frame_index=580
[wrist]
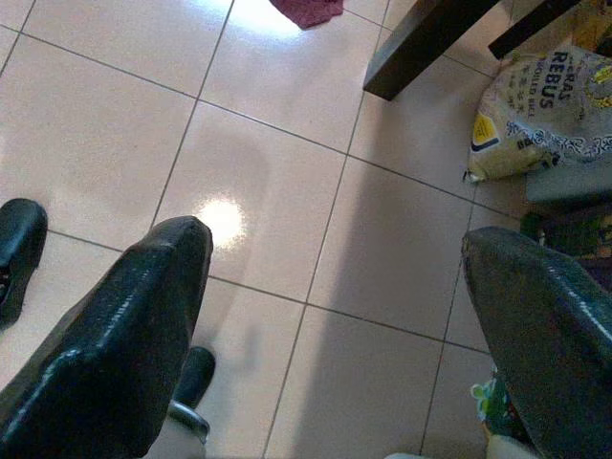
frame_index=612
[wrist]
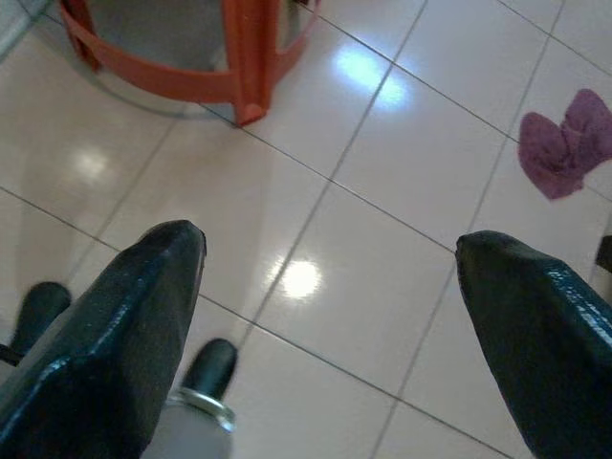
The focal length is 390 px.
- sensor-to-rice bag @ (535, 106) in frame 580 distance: 27.1 inches
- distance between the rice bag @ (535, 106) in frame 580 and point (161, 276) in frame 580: 31.1 inches
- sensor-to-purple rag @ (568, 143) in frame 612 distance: 34.2 inches
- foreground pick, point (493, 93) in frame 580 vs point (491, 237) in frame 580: point (491, 237) in frame 580
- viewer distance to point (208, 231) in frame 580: 4.0 inches
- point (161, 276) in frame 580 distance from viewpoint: 2.7 inches
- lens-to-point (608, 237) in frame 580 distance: 25.3 inches
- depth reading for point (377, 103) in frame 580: 30.5 inches
